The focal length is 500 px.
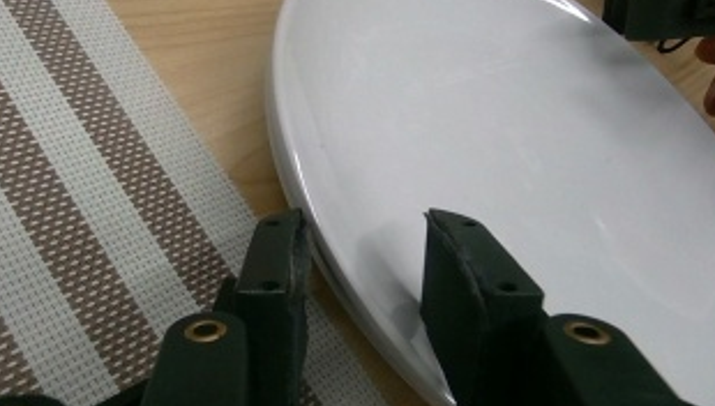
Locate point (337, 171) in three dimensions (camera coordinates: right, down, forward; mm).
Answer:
(-5, -8, 128)

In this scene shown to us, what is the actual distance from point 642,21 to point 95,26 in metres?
0.194

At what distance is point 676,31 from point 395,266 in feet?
0.532

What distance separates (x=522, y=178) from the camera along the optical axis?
0.191 meters

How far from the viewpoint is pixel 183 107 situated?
0.446 feet

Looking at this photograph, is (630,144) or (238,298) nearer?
(238,298)

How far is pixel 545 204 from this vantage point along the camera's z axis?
190mm

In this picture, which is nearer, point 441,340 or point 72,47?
point 441,340

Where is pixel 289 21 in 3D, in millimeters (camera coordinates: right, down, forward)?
(-18, -46, 128)

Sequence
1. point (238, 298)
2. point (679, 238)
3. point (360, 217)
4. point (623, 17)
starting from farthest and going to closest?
point (623, 17) > point (679, 238) > point (360, 217) > point (238, 298)

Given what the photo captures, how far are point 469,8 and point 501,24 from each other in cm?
1.8

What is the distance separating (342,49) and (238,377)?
0.414 ft

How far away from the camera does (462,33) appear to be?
0.669ft

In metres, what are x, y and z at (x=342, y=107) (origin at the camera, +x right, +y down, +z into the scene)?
(-0.005, -0.028, 0.149)

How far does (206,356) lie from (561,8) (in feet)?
0.738

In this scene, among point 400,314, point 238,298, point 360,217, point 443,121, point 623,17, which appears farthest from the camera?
point 623,17

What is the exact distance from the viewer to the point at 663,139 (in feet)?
0.752

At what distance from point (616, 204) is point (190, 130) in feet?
0.545

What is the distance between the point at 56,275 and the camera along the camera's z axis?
0.322ft

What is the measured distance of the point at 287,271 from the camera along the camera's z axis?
0.075 meters

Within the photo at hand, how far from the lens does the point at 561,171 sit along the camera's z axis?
20.3cm

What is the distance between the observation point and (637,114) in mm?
231
